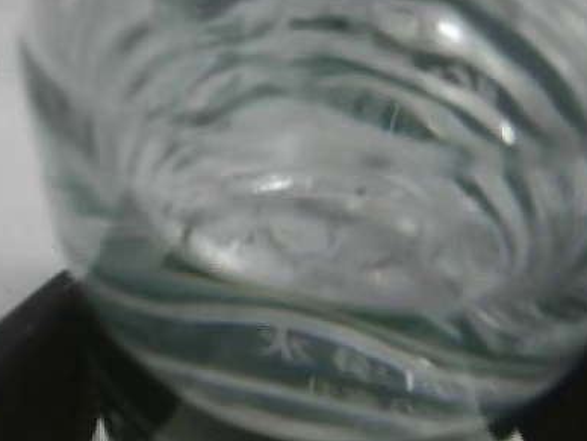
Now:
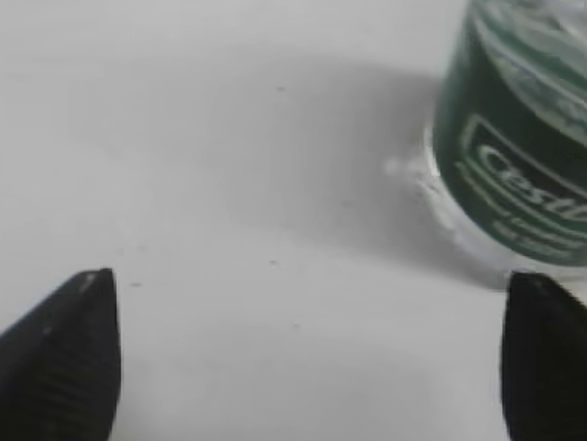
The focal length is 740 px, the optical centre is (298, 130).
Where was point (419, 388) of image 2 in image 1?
out of view
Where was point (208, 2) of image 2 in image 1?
out of view
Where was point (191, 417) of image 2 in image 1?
out of view
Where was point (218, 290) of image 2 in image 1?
out of view
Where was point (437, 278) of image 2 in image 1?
out of view
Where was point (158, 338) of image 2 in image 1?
out of view
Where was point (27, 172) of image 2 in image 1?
out of view
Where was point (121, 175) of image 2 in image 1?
out of view
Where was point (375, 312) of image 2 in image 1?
out of view
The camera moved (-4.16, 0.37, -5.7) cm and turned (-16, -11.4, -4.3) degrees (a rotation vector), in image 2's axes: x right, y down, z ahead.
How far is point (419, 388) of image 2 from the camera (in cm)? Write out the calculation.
Match in image 1: out of view, so can't triangulate
Estimated depth ~ 16.8 cm
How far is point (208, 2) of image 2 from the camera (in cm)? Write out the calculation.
Match in image 1: out of view, so can't triangulate
Estimated depth ~ 21.9 cm
